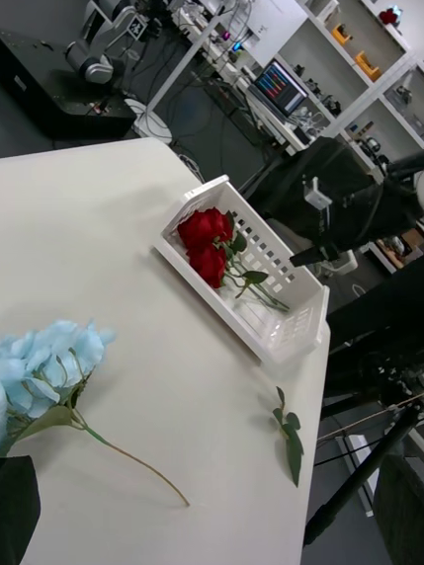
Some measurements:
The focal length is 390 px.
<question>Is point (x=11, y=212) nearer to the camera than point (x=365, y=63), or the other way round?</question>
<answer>Point (x=11, y=212).</answer>
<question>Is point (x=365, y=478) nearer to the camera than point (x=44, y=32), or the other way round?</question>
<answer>Point (x=365, y=478).</answer>
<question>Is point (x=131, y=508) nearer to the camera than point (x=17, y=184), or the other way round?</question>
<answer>Point (x=131, y=508).</answer>
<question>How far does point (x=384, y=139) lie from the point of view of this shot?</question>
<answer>Approx. 4.370 metres.</answer>
